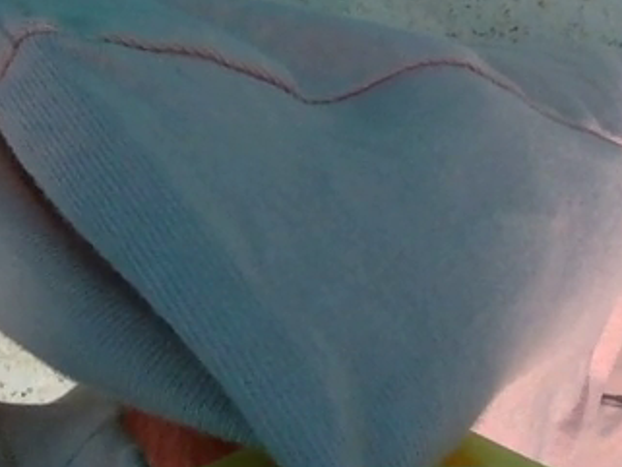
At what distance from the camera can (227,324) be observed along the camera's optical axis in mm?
71

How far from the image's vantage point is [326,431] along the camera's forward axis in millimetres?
68

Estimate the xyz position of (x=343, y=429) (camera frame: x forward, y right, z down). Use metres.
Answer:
(0.069, 0.003, 0.017)

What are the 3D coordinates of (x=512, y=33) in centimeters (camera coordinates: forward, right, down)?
(27.2, 7.5, -7.4)

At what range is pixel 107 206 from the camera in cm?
7.5

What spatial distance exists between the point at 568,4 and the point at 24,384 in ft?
0.791

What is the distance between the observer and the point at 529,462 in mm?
79

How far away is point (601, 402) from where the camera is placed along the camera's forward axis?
0.931 feet

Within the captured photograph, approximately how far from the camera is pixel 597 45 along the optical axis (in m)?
0.274

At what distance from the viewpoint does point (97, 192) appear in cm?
7.5

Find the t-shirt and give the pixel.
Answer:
(330, 206)

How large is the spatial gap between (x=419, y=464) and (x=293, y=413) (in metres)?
0.015

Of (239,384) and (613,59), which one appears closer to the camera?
(239,384)

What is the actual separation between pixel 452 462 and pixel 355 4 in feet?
0.710

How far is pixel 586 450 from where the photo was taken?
286 mm
